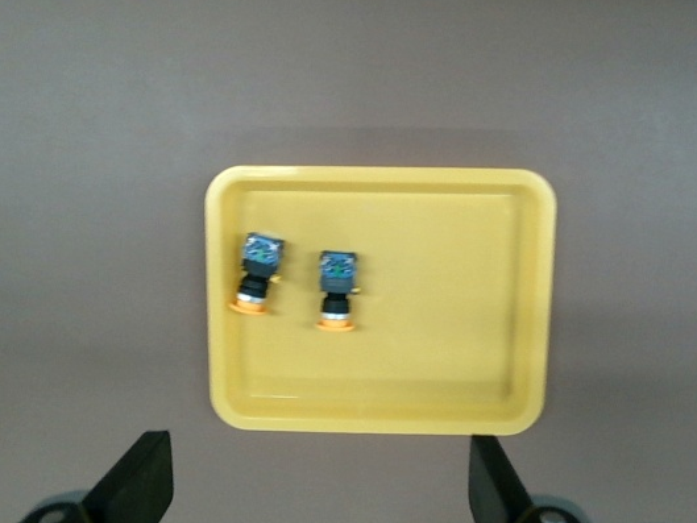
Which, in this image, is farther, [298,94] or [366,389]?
[366,389]

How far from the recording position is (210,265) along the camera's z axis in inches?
19.61

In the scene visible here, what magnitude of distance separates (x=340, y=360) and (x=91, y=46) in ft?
1.313

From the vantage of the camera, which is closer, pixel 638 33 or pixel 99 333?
pixel 638 33

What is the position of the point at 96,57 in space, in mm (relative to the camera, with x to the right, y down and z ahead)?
(-249, -202, 505)

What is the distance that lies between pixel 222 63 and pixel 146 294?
24.6 centimetres

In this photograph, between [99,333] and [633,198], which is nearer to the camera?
[633,198]

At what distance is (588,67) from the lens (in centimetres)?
48.3

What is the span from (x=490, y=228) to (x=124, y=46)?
404 mm

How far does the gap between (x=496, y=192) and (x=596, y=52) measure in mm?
164

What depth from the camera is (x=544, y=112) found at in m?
0.491

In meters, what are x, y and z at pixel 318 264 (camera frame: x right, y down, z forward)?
(-0.031, 0.003, 0.522)

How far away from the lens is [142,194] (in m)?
0.521

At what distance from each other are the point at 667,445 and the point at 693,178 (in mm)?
279

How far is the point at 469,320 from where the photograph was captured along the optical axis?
52.1cm

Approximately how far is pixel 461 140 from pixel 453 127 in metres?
0.015

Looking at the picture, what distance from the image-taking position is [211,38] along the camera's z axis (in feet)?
1.634

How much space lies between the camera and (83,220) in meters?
0.527

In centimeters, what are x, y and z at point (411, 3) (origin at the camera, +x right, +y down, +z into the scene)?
(6.1, -24.7, 48.4)

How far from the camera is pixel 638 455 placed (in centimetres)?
52.9

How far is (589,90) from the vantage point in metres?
0.486
